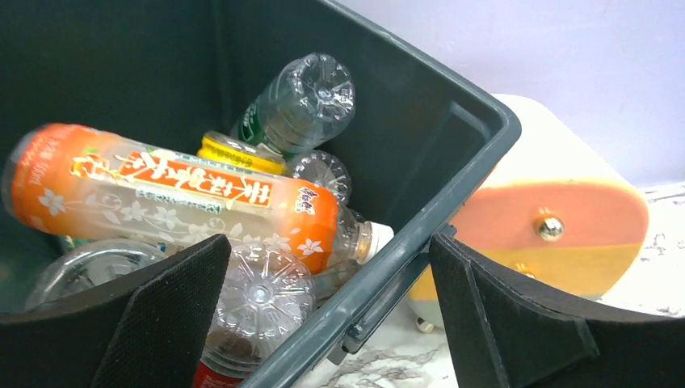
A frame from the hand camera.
How far away from the viewer does the surface at (x=434, y=113) sit, in metres? 0.229
what is distance of the surface at (x=125, y=348) to the camera
[metres] 0.079
what depth is the surface at (x=523, y=17) at
[metres] 0.417
